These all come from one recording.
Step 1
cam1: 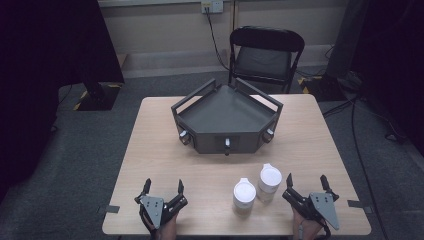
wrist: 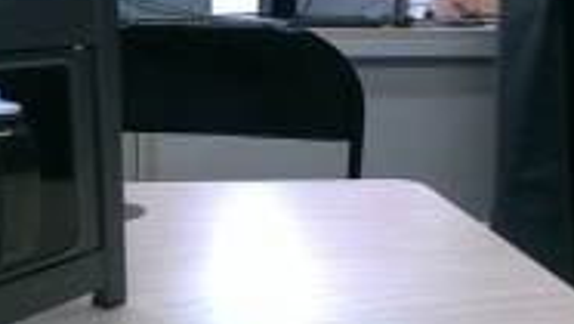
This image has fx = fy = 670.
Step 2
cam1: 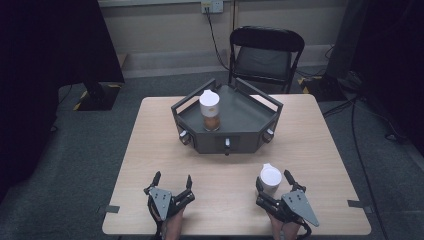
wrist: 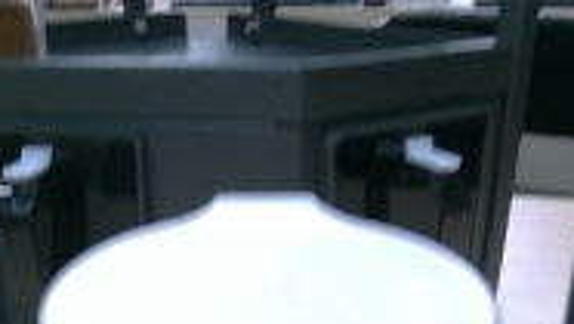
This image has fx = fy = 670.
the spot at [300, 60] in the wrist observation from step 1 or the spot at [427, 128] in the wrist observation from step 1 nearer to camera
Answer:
the spot at [300, 60] in the wrist observation from step 1
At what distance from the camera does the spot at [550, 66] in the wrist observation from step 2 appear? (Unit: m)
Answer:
0.92 meters
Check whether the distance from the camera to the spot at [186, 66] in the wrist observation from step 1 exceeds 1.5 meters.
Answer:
no
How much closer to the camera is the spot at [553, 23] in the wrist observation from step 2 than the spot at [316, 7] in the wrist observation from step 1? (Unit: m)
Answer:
1.05 meters
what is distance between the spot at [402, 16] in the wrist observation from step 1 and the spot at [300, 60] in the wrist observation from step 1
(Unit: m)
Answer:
0.97 meters
